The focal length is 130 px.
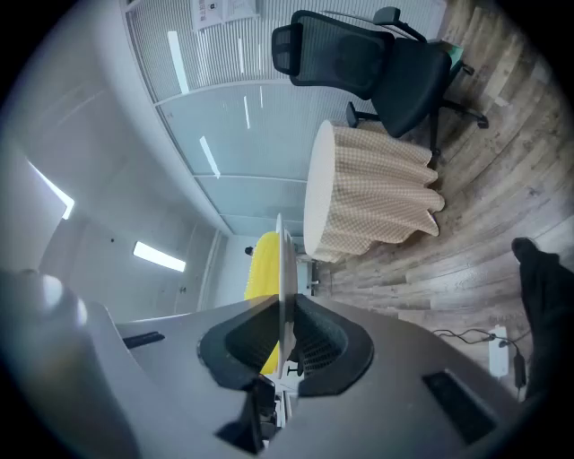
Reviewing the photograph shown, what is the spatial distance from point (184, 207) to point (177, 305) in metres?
2.180

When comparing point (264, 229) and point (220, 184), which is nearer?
point (220, 184)

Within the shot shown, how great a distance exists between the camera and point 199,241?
3.108m

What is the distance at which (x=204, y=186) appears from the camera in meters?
1.945

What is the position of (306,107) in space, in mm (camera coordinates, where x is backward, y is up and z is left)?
(-918, 1028, -156)

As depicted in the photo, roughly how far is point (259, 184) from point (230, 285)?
2.807m

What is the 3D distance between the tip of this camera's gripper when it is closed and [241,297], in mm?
3733

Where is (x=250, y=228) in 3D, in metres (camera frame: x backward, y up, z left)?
(-3.175, 0.008, 0.886)

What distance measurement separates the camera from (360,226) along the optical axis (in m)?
0.617

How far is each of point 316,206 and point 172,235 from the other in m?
3.321

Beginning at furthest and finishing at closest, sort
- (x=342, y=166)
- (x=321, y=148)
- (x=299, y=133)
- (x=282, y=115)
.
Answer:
(x=299, y=133) > (x=282, y=115) > (x=321, y=148) > (x=342, y=166)

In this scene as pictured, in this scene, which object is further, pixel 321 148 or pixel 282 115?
pixel 282 115

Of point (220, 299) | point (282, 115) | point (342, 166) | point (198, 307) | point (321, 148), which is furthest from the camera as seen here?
point (220, 299)

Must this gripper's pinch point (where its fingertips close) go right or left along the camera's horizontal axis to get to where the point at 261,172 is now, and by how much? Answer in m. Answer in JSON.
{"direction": "left", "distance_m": 0.331}

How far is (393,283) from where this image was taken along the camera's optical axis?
912 millimetres

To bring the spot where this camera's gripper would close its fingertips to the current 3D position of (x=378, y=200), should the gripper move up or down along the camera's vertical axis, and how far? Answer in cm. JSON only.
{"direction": "up", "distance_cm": 18.6}

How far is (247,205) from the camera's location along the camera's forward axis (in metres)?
2.354

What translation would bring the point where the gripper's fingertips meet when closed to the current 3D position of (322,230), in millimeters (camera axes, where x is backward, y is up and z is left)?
(-552, 41, -178)

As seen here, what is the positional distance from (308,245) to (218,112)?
1.462 metres

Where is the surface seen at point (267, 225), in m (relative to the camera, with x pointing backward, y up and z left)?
(-2.962, 0.066, 0.442)

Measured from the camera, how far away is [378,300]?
1036 mm

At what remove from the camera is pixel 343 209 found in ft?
1.889

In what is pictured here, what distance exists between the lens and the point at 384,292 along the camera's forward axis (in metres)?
0.994

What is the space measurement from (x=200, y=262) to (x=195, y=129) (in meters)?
3.179

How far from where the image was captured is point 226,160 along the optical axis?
149.8 cm

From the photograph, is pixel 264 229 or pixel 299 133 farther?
pixel 264 229

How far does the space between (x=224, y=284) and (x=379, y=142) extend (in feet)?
13.100
